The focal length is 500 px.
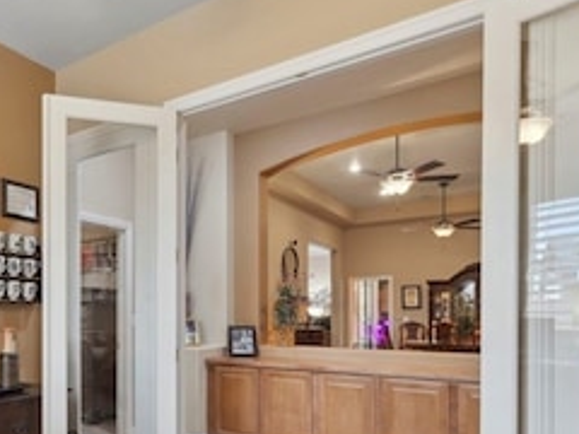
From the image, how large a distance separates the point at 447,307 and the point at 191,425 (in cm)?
538

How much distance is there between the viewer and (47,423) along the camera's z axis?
2.36 meters

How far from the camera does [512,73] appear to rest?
7.68 ft

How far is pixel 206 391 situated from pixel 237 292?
3.39 feet

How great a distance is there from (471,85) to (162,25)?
93.1 inches

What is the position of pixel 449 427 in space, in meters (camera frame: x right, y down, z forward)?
(0.99, 1.45, 3.59)

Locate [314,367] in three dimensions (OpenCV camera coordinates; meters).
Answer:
(0.14, 1.22, 4.06)

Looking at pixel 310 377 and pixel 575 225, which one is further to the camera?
pixel 310 377

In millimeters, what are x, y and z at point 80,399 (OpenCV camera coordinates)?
(-1249, 1081, 2658)

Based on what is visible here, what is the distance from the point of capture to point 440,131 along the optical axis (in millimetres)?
5852

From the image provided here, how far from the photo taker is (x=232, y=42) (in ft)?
10.2

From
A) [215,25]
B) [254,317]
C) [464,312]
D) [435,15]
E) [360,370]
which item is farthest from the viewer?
[464,312]

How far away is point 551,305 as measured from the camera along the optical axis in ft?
7.26

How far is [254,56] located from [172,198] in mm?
867

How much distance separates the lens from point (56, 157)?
268 centimetres

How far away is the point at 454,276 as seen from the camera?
872cm

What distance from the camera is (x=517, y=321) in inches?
84.0

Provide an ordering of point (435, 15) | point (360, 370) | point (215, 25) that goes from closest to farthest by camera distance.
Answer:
point (435, 15) → point (215, 25) → point (360, 370)

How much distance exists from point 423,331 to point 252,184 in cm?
433

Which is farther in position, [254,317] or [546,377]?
[254,317]

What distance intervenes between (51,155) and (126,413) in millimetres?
1595

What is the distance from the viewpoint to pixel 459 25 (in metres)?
2.57
